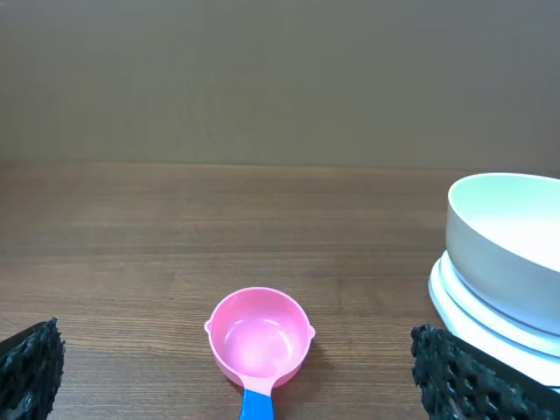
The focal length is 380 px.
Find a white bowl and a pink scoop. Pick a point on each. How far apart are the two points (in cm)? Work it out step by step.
White bowl: pixel (532, 226), depth ≈ 35.3 cm
Pink scoop: pixel (260, 330), depth ≈ 30.6 cm
Gap in the image plane ≈ 27.1 cm
Depth gap = 35.3 - 30.6 = 4.7 cm
Straight-line distance = √(gap in the image plane² + depth gap²) = √(27.1² + 4.7²) = 27.5 cm
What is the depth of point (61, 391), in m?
0.265
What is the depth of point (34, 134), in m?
0.606
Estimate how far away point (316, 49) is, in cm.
53.4
